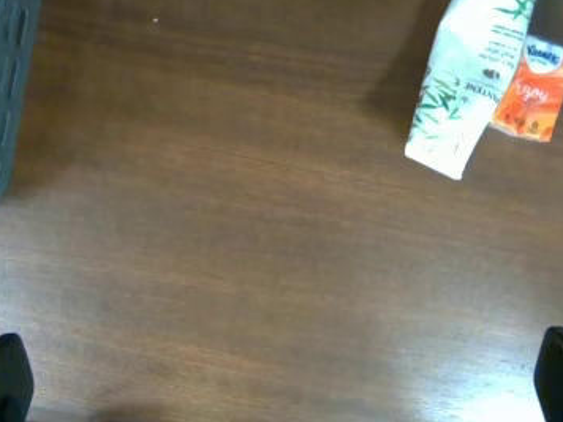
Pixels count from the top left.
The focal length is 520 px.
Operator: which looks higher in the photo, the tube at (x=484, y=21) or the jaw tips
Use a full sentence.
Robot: The tube at (x=484, y=21) is higher in the photo.
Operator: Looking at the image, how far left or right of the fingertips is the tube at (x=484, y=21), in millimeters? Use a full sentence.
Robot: The left/right gap between the gripper fingers and the tube at (x=484, y=21) measures 148 millimeters right.
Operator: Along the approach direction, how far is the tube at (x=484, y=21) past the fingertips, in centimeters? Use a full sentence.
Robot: The fingertips would come level with the tube at (x=484, y=21) after a forward move of 33.0 centimeters.
